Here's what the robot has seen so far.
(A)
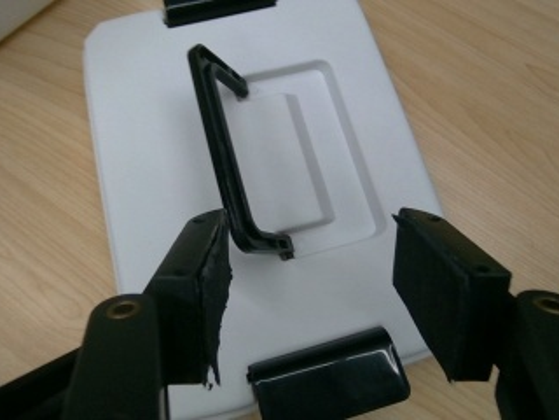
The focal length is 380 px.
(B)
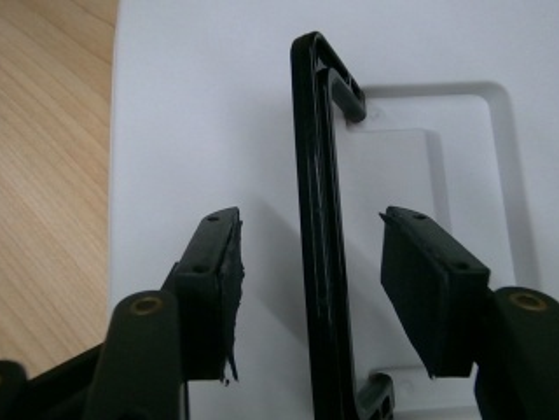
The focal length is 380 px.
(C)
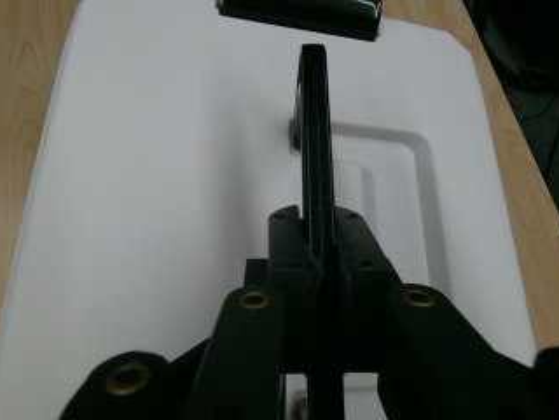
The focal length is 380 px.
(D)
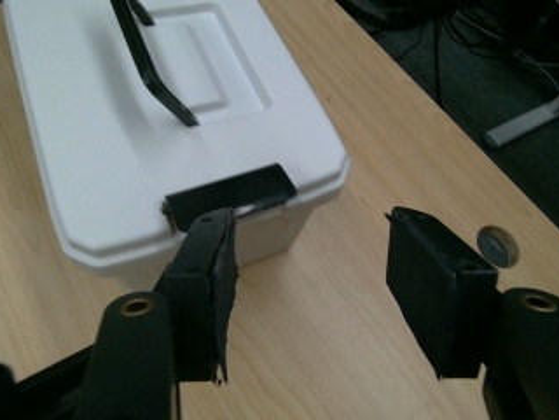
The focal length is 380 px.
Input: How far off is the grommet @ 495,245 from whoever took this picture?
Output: About 41.2cm.
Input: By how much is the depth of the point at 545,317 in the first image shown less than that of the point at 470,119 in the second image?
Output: 7.9cm.
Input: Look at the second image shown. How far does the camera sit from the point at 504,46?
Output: About 14.3cm.
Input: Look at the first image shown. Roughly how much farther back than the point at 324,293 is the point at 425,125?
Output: About 5.1cm.
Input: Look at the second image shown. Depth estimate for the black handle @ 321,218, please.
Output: About 8.2cm.
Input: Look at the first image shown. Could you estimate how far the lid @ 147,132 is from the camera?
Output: About 21.7cm.
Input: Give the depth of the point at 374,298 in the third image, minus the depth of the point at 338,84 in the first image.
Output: -15.0cm.
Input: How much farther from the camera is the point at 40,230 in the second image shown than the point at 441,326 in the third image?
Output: 9.3cm.
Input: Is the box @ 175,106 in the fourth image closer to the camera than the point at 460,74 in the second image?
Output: No.
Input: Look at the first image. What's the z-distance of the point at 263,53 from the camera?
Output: About 22.8cm.
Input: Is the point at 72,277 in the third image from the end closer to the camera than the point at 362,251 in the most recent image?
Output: Yes.
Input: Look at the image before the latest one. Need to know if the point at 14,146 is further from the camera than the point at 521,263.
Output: No.
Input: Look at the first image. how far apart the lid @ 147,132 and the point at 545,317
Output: About 20.4cm.
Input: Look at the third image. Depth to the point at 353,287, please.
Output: About 7.2cm.
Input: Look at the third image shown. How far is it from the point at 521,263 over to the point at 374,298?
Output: About 34.8cm.
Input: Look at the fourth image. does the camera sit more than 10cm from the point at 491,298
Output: No.
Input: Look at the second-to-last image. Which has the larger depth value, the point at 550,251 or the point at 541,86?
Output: The point at 541,86.
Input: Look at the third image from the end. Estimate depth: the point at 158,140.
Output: About 14.2cm.
